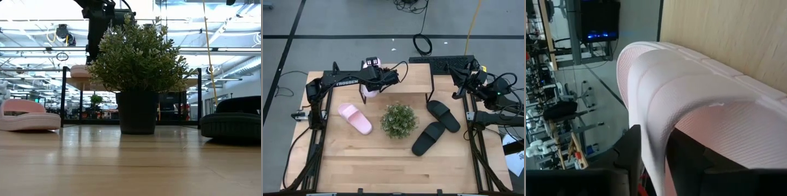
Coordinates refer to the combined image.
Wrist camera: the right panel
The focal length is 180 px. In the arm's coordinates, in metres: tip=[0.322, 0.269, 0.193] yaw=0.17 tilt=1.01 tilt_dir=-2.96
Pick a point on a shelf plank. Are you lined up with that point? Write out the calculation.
Shelf plank: at (731, 32)
Spot straight below the gripper: (708, 110)
Error right in the image ≈ 0.009 m
Error up in the image ≈ 0.056 m
Image right, in the arm's axes = (cos(yaw), sin(yaw)) = (cos(0.17), sin(0.17)) = (0.986, 0.169)
Image up, in the arm's axes = (-sin(yaw), cos(yaw)) = (-0.169, 0.986)
Move = error right × image right + error up × image up = 0.009 × (0.986, 0.169) + 0.056 × (-0.169, 0.986) = (-0.001, 0.057) m
New position = tip + move = (0.322, 0.269) + (-0.001, 0.057) = (0.321, 0.326) m
Distance to move = √((-0.001)² + 0.057²) = 0.057 m
Lined up (within 0.02 m)? 0.057 ≥ 0.02, so no
